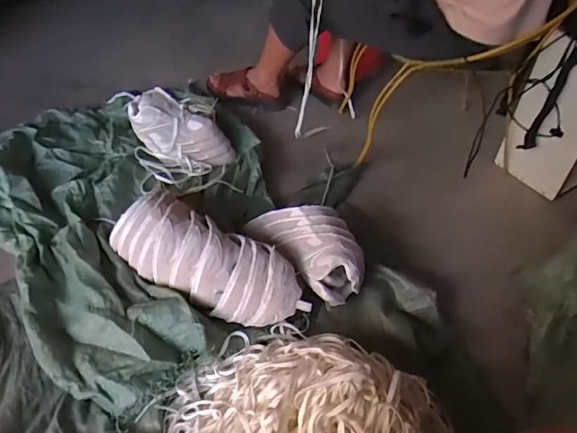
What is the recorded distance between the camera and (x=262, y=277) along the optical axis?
0.888 metres

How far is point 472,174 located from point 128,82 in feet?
4.172

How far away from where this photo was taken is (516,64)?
1209 millimetres

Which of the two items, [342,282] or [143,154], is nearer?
[342,282]

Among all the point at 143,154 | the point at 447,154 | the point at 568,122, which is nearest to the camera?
the point at 568,122

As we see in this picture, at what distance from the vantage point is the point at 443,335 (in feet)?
3.150

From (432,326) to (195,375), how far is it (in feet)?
1.635

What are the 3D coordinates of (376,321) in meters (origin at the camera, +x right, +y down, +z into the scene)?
(0.187, 0.225, 0.980)

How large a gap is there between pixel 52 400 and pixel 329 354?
49.3cm

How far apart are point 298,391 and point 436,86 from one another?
1184 mm

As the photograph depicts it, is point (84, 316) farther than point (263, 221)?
No

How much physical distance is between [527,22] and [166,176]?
97.1 centimetres

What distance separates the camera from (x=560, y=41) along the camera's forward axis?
3.404 ft

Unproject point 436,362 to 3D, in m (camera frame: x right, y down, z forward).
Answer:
(0.314, 0.311, 0.969)

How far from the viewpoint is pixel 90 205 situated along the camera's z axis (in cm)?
114.8

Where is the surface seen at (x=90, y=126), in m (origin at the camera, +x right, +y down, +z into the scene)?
(-0.589, -0.267, 1.429)

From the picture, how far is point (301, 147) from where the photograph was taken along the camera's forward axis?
4.743ft

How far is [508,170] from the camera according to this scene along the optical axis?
56.38 inches

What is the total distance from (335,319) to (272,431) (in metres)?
0.323

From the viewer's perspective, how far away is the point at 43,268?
99.0 centimetres

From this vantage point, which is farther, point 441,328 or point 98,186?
point 98,186

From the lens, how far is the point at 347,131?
163.5cm

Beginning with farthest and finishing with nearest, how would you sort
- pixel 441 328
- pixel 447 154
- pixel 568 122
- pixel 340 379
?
pixel 447 154
pixel 568 122
pixel 441 328
pixel 340 379
